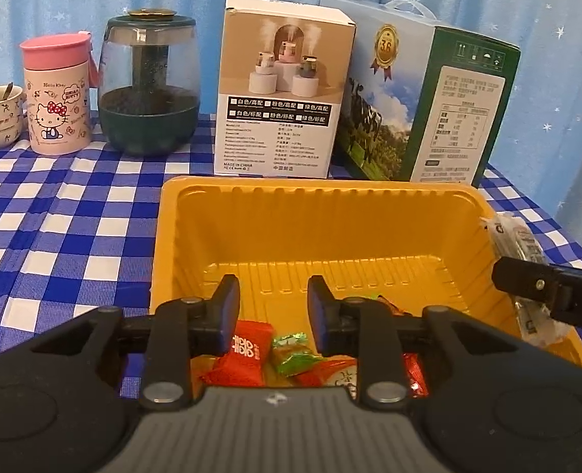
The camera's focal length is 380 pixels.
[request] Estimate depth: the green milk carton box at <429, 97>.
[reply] Roughly 31.5 centimeters.
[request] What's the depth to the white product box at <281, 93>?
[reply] Roughly 37.0 centimeters.
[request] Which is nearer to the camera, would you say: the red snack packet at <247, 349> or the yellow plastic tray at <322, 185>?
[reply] The red snack packet.
